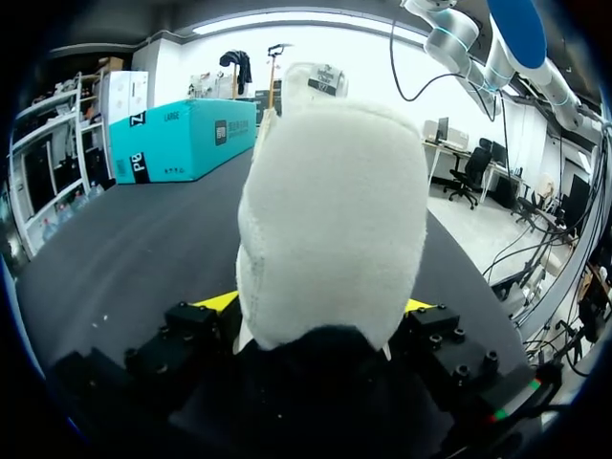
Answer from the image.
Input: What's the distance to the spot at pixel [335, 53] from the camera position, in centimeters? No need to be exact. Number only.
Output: 220
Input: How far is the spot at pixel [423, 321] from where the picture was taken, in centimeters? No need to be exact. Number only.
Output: 7
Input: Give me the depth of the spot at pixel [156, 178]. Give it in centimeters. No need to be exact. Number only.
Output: 32
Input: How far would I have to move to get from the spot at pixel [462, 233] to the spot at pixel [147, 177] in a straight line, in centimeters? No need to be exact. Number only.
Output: 242
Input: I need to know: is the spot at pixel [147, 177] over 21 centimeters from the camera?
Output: Yep
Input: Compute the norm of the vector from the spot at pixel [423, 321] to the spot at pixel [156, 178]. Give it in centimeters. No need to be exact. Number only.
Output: 46
